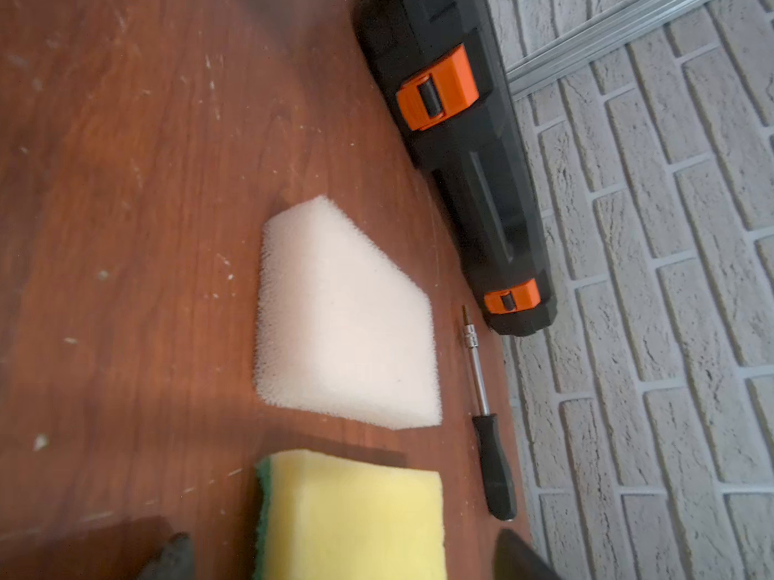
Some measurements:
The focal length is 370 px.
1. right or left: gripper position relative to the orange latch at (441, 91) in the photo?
Left
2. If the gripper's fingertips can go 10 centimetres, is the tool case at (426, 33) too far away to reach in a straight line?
Yes
